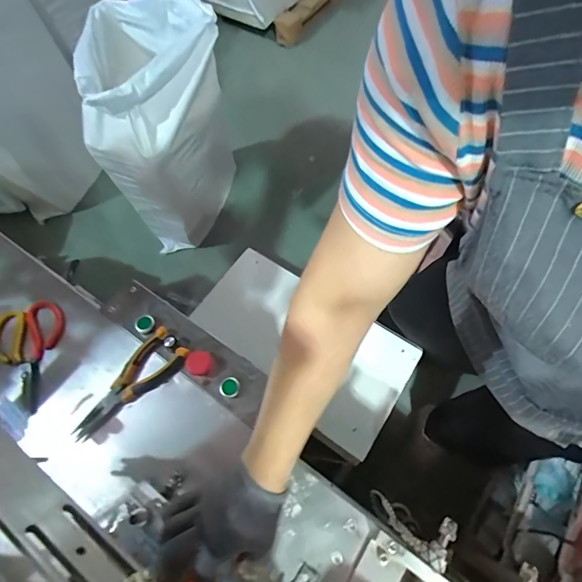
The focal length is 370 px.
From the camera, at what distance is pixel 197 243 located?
1391mm

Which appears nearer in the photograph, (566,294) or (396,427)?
(566,294)

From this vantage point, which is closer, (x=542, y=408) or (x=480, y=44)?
(x=480, y=44)

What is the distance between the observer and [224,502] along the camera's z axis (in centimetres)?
39.5

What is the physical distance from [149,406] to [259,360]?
1.531 feet

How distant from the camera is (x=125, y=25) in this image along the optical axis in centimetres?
93.2

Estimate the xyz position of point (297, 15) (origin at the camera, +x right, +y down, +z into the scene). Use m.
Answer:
(0.032, -1.395, 1.825)

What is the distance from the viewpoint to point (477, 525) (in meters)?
0.910

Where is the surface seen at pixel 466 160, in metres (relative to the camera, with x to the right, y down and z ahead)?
(0.096, -0.072, 0.199)

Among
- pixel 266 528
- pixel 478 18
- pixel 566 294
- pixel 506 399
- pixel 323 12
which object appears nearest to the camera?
pixel 478 18

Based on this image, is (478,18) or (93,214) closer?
(478,18)

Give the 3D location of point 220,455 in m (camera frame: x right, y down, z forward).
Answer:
(-0.098, 0.231, 0.528)

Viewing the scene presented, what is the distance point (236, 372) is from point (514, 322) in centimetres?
41.2

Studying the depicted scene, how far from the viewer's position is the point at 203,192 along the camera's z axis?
1.301m

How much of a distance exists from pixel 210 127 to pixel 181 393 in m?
0.951

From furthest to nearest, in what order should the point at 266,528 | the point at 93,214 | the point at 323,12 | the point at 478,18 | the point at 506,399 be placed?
the point at 323,12, the point at 93,214, the point at 506,399, the point at 266,528, the point at 478,18

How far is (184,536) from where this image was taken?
38.7 cm

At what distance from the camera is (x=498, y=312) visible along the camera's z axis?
10.61 inches

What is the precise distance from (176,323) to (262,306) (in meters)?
0.428

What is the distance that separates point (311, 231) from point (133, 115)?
739mm

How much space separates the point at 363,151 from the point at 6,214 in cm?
164.2

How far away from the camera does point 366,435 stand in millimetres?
878

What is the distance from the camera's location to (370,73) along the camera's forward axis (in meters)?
0.215
